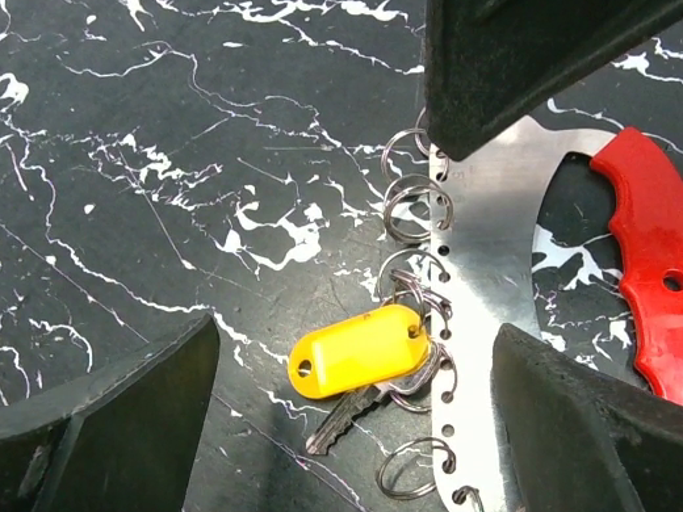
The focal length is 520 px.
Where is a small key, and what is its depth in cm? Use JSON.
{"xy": [357, 401], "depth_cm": 16.3}
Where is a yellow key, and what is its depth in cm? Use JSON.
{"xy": [374, 347], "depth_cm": 15.9}
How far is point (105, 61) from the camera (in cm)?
26.2
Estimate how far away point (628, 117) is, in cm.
18.8
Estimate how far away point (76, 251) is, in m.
0.216
